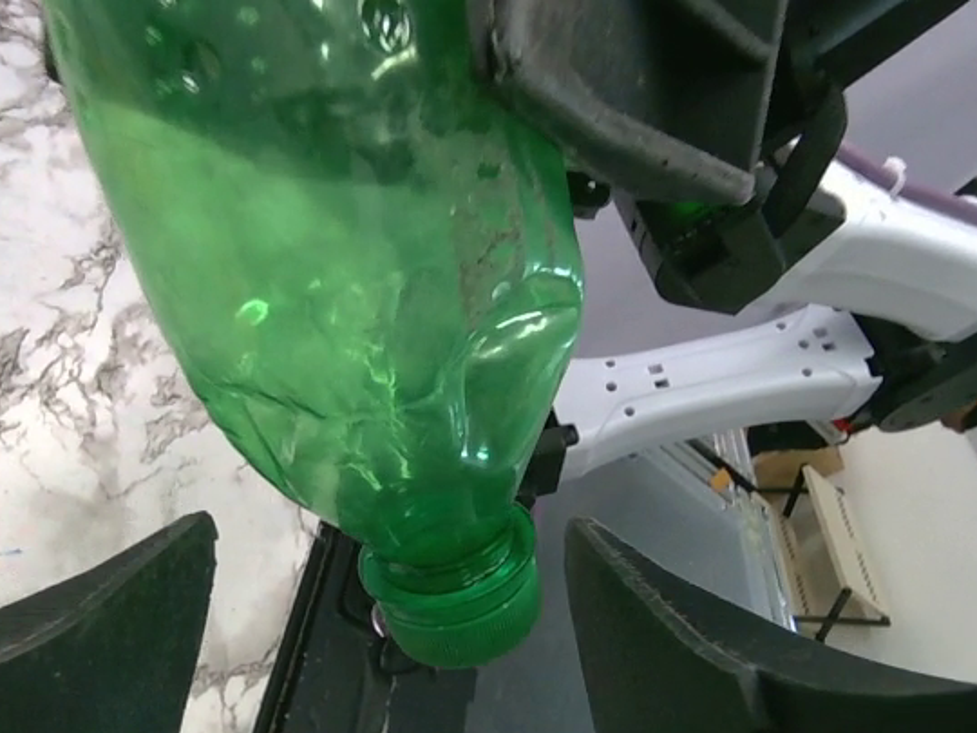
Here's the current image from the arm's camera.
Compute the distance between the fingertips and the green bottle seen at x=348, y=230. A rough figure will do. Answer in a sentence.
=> The green bottle sits 8 cm from the gripper's fingertips.
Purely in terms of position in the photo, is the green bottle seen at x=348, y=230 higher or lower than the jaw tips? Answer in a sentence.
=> In the photo, the green bottle seen at x=348, y=230 appears higher than the jaw tips.
